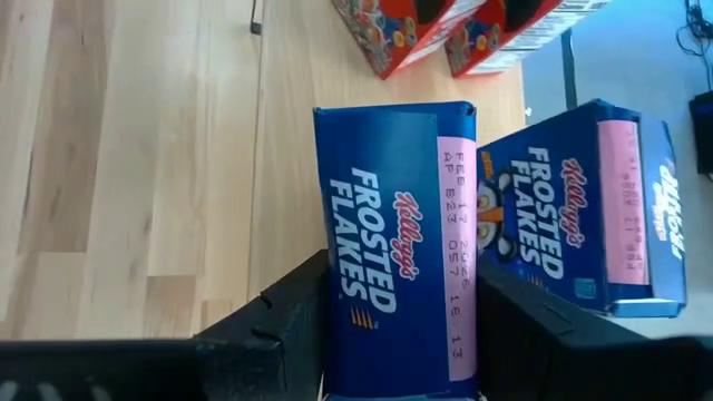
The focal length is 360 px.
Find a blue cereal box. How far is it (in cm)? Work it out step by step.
Position in the image: (394, 149)
Edges: (329, 253), (476, 250)
Size in the image = √((476 - 329)² + (253 - 250)²) = 147 px
Real size ≈ 3.4 cm
Depth = focal length × real size / size in the image = 360 × 3.4 / 147 = 8.3 cm
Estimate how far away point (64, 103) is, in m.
0.29
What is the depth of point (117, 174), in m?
0.30
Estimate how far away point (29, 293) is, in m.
0.27
